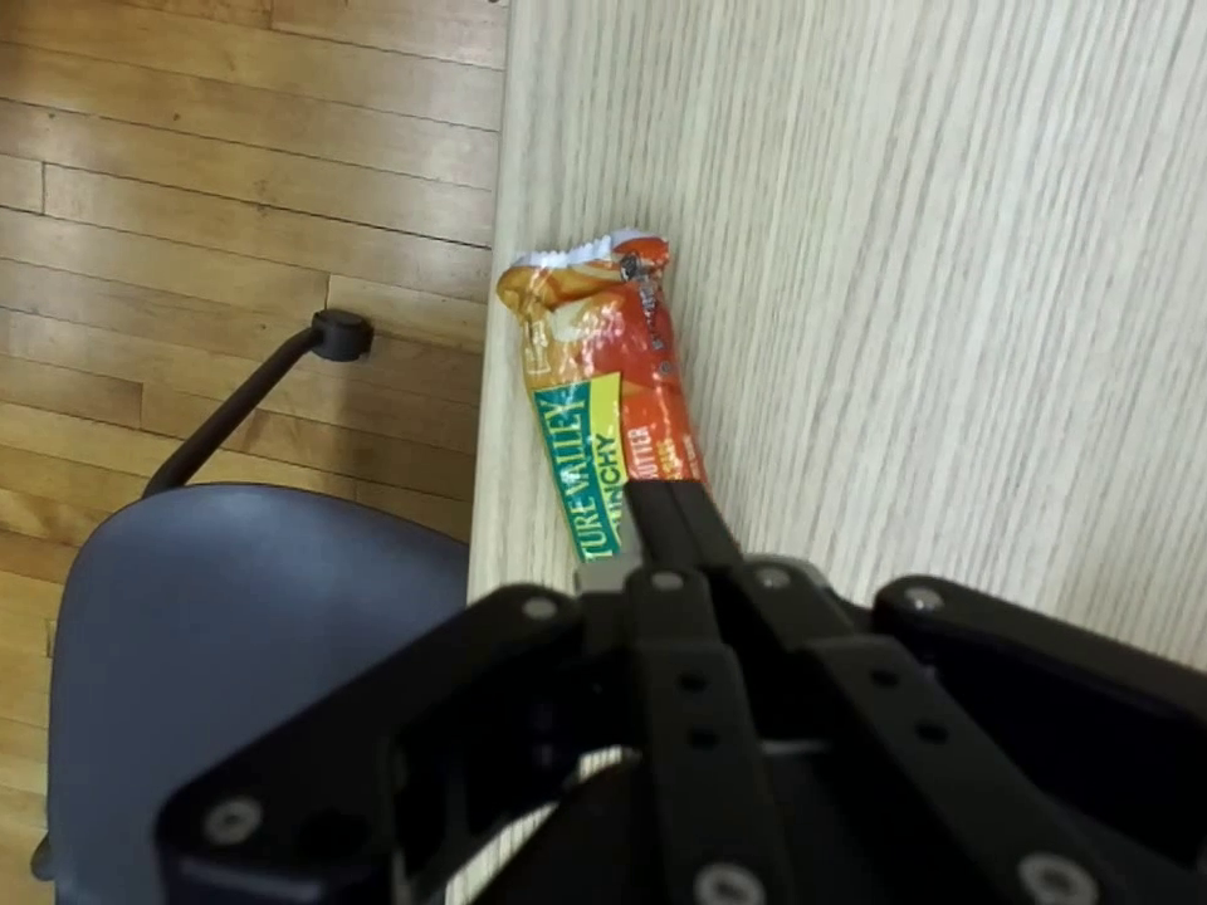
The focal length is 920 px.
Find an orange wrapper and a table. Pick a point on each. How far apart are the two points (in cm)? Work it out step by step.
Orange wrapper: pixel (617, 332), depth ≈ 23.6 cm
Table: pixel (944, 313), depth ≈ 24.4 cm
Offset in the image plane ≈ 8.8 cm
Depth offset = 24.4 − 23.6 = 0.8 cm
Straight-line distance = √(offset in the image plane² + depth offset²) = √(8.8² + 0.8²) = 8.8 cm
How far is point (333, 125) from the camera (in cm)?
95.4
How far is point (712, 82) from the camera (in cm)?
23.4
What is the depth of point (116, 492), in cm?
113.7
